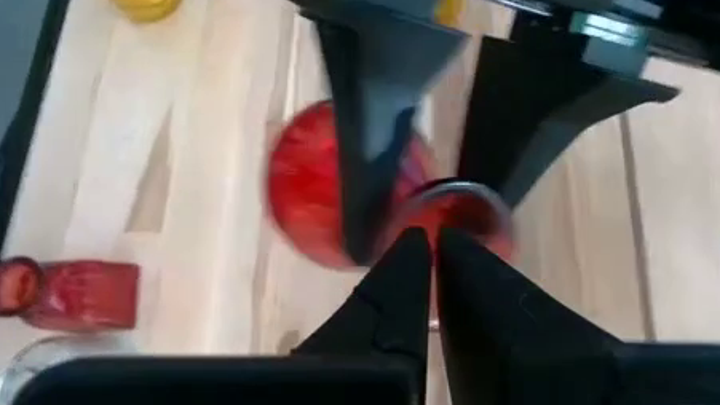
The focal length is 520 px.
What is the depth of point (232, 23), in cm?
49.6
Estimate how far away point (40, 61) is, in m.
0.488
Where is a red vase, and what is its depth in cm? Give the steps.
Pixel: (71, 295)
Edge pixels: (59, 330), (61, 262)
Span in the image = sqrt((61 - 59)**2 + (330 - 262)**2) = 68 px
Real span ~ 4.6 cm
Depth = focal length * real span / span in the image = 520 * 4.6 / 68 = 35.2 cm
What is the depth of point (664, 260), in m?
0.270
